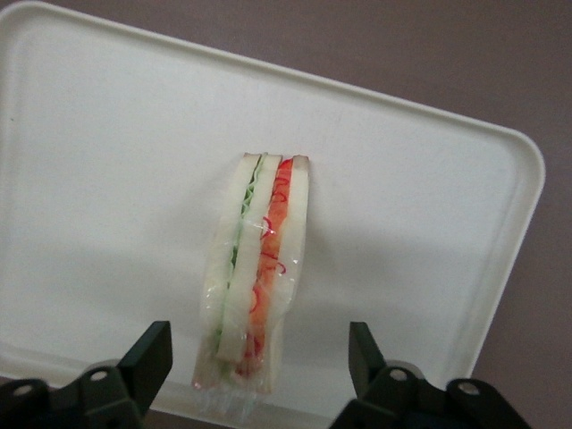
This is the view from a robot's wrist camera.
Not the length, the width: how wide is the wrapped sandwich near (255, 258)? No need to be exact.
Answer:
To fit around the wrapped sandwich near (255, 258), the fingers should spread 5 cm.
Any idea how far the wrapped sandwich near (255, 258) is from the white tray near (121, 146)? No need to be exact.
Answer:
Taking depth into account, the wrapped sandwich near (255, 258) and the white tray near (121, 146) are 14 cm apart.
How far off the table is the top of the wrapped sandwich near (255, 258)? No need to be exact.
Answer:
Measured up from the table, the highest point of the wrapped sandwich near (255, 258) is at 10 cm.
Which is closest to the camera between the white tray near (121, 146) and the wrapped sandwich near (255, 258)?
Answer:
Of the white tray near (121, 146) and the wrapped sandwich near (255, 258), the shallower in depth is the wrapped sandwich.
